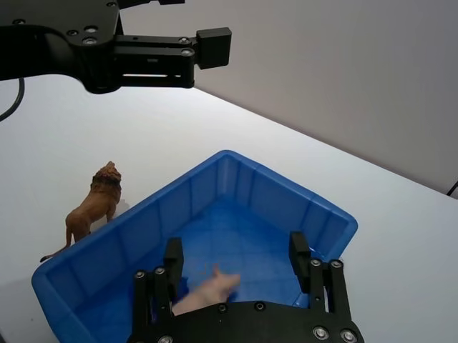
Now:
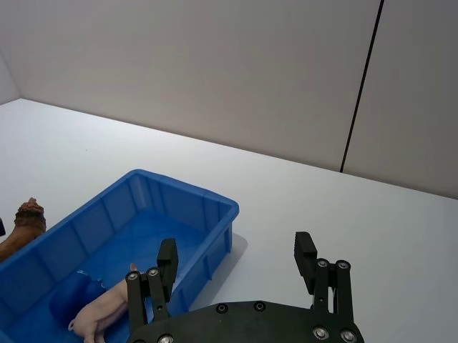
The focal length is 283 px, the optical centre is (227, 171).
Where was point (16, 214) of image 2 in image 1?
[94, 178]
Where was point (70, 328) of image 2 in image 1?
hidden
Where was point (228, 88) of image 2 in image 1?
[334, 72]
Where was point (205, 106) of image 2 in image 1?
[297, 88]
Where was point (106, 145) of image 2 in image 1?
[177, 111]
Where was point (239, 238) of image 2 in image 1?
hidden
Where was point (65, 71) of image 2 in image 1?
[142, 20]
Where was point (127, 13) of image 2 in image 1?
out of view
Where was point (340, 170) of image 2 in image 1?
[449, 193]
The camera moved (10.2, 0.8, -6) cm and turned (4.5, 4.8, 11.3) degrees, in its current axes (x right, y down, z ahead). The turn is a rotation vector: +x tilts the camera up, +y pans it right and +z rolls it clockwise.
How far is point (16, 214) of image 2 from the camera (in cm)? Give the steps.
In image 1: (94, 178)
Lens distortion: small
Without the rotation = (94, 178) rotated by (-4.5, -4.8, -11.3) degrees = (69, 231)
Parallax in x = 69 - 16 = 53 px
Pixels from centre = 69 - 227 = -158 px
Depth = (focal length * move right - pixels from centre * move ahead) / parallax = (283 * 10.2 - (-158) * (-6)) / 53 = (2886.6 - 948) / 53 = 1938.6 / 53 = 36.6 cm
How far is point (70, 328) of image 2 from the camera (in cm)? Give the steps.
In image 1: hidden, so can't triangulate
Depth by eye ~ 28.3 cm
